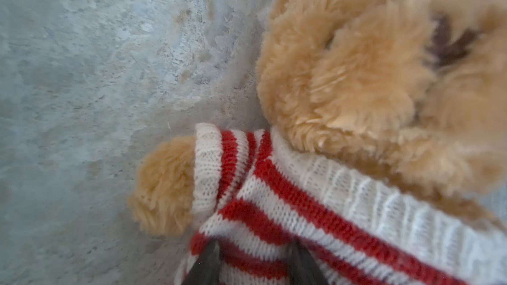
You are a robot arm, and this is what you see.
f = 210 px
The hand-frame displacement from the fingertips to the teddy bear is 49 millimetres to the right, 75 millimetres up and 3 millimetres forward.
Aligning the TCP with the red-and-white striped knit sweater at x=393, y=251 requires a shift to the right.
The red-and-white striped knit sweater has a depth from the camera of 66 millimetres.
